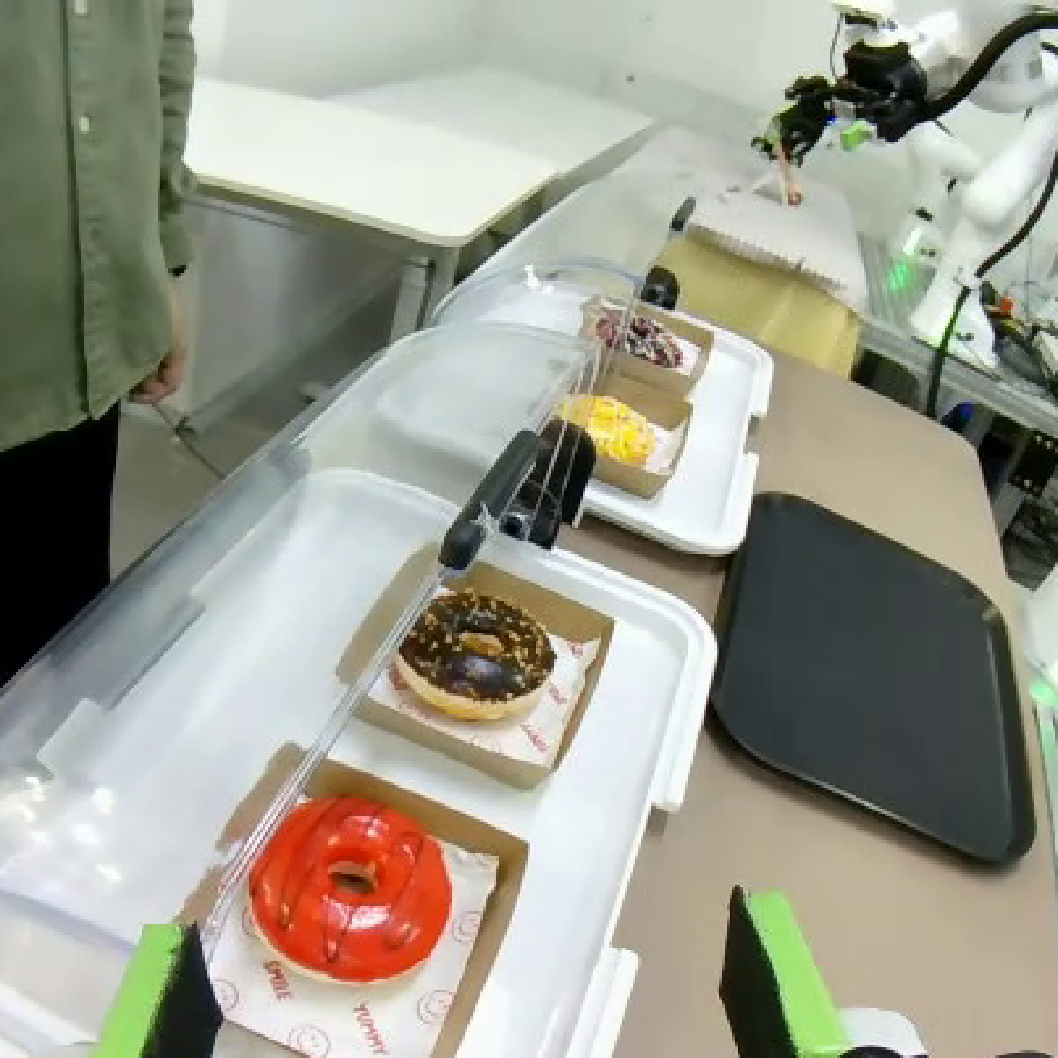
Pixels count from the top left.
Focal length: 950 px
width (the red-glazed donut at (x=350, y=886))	8.9 cm
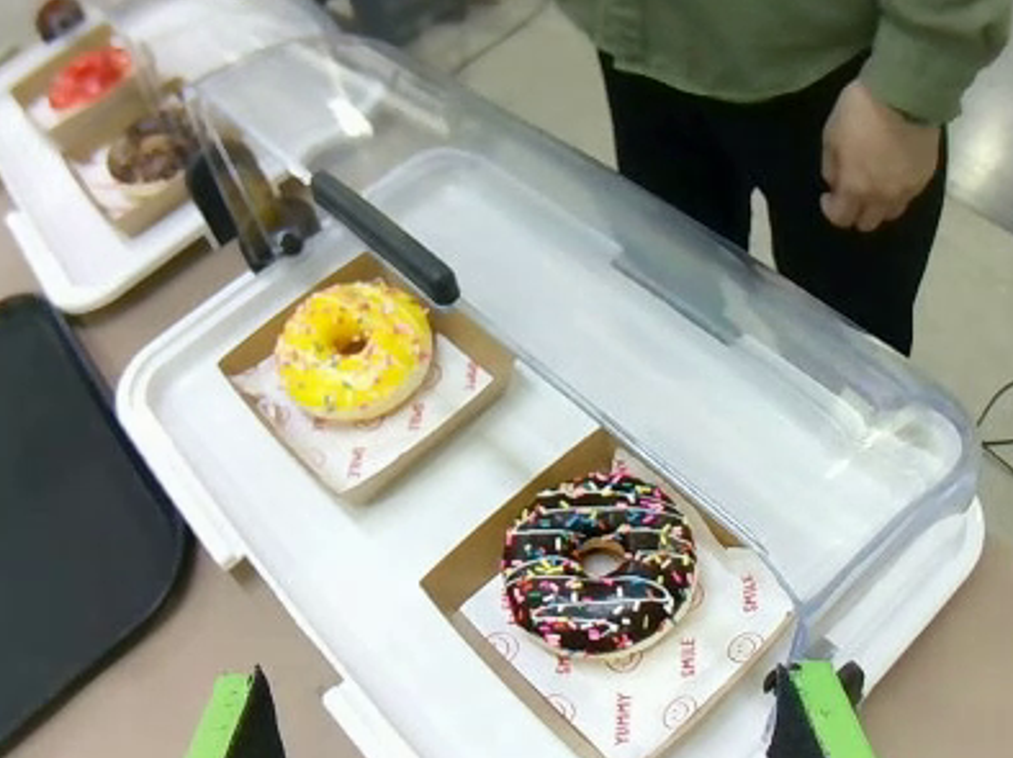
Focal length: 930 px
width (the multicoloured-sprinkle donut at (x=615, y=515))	9.0 cm
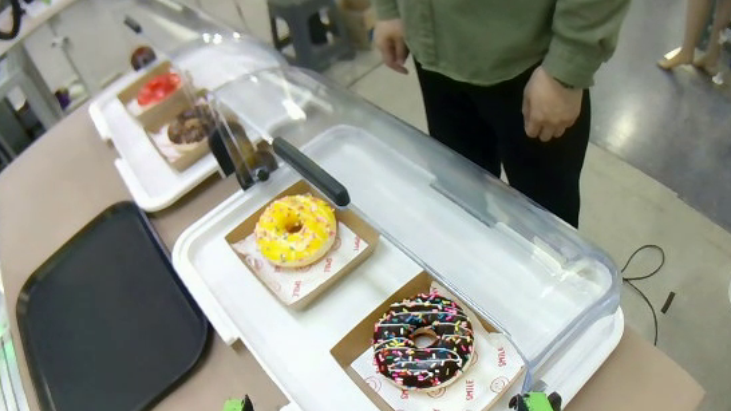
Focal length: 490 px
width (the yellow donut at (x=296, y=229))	9.3 cm
